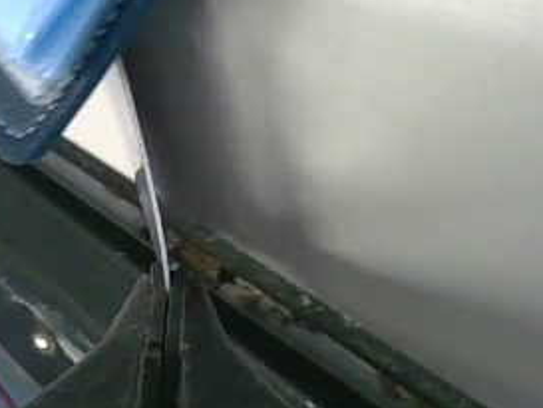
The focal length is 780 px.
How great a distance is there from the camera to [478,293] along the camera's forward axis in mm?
119

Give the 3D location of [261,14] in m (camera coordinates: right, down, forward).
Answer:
(-0.002, -0.030, 0.125)

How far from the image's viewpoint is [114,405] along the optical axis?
0.284ft

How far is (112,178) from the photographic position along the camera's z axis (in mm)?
209

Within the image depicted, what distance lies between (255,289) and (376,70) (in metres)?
0.07

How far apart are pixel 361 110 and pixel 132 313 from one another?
4.8 centimetres

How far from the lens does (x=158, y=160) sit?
17.2 centimetres

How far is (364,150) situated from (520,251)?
0.03 metres

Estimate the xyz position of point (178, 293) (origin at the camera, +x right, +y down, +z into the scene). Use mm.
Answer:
(-16, 15, 135)

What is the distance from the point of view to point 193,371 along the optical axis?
3.86 inches

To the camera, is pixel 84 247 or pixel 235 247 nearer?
pixel 235 247

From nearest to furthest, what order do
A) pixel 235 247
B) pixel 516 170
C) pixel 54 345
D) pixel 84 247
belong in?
1. pixel 516 170
2. pixel 235 247
3. pixel 84 247
4. pixel 54 345

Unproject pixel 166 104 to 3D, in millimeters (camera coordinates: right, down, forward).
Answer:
(-22, -20, 159)

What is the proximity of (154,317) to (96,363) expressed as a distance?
2.2cm

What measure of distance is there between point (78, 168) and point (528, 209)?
0.15 metres

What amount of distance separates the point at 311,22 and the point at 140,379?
2.28 inches

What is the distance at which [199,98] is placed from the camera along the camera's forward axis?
149mm

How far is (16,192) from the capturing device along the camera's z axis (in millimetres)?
259

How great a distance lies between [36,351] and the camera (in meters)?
0.31

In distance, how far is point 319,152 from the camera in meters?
0.13

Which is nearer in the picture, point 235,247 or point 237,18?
point 237,18

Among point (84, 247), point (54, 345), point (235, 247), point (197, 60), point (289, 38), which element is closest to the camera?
point (289, 38)

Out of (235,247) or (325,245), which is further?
(235,247)
